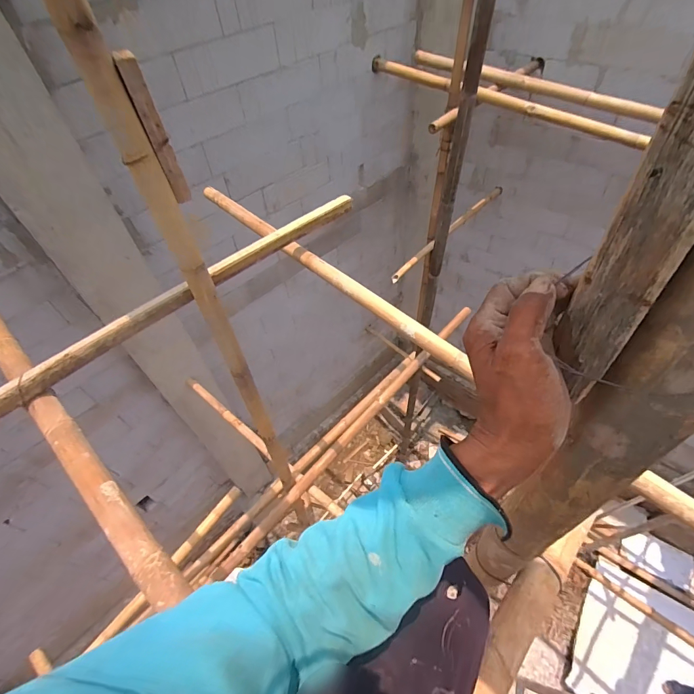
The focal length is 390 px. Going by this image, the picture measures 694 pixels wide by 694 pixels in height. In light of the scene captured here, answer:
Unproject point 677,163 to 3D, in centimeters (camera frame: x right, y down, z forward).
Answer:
(15.3, -8.5, 17.9)

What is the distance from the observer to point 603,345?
24.8cm

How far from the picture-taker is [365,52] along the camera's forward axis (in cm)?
236.9

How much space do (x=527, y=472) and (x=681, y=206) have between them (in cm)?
16.9

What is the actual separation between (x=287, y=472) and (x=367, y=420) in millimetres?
593

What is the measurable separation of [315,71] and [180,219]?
183.9 cm

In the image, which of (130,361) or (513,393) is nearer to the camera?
(513,393)

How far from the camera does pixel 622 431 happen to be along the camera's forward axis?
285 millimetres

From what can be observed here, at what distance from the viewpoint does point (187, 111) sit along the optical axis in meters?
1.847

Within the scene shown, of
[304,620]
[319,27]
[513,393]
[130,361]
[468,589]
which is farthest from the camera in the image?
[130,361]

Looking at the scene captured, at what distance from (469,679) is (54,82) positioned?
2.106m

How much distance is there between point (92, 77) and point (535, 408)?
85.1 centimetres

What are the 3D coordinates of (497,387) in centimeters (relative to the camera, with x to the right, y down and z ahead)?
(9.6, 2.6, 24.6)

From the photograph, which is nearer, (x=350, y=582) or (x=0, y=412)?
(x=350, y=582)

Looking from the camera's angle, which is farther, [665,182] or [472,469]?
[472,469]

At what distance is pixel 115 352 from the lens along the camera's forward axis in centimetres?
237.9

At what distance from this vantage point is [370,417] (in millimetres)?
2358

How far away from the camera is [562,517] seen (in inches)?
16.44

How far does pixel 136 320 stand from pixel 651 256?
1095 mm

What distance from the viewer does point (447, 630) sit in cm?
37.2

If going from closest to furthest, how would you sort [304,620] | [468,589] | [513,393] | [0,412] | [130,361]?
[513,393] < [304,620] < [468,589] < [0,412] < [130,361]

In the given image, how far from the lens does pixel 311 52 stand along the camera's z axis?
214.3cm

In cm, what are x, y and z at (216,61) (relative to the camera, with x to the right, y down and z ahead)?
(-61.7, -135.4, 183.3)
